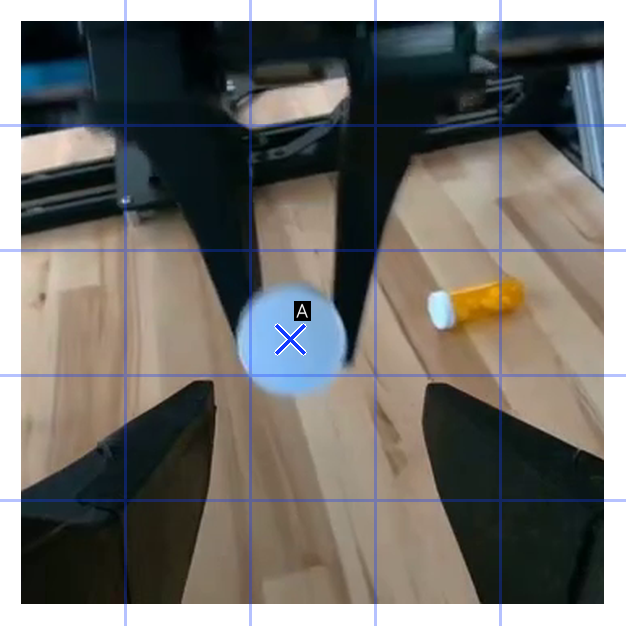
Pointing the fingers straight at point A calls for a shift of 8 millimeters left and 10 millimeters up.
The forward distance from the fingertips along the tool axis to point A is 14 millimeters.
